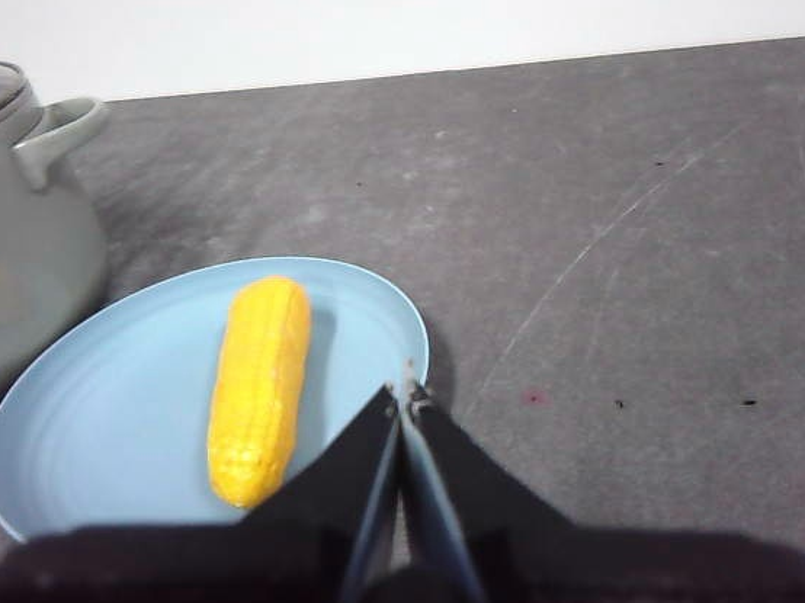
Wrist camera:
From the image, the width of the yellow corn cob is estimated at 36 mm.
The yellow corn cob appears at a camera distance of 259 mm.
